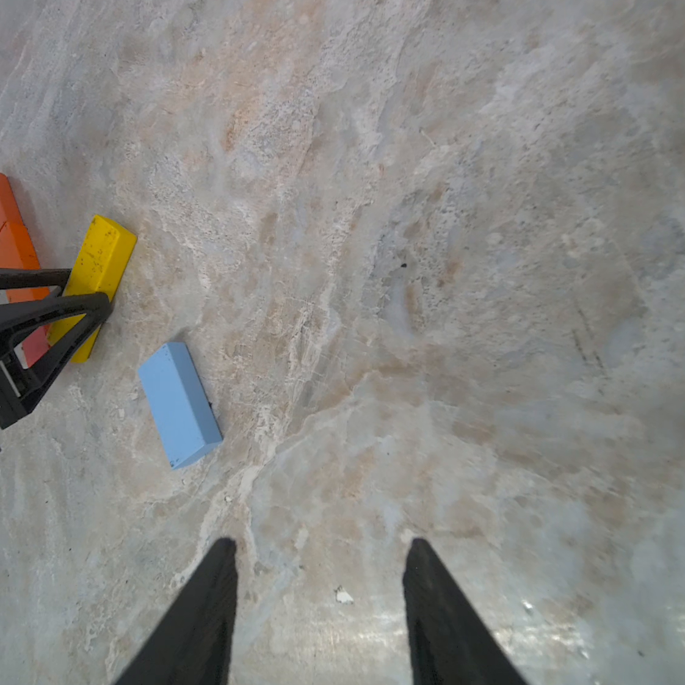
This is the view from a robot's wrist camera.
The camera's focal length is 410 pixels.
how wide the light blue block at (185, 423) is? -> 1.3 inches
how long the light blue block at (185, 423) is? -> 2.5 inches
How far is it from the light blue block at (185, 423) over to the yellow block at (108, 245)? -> 5.0 inches
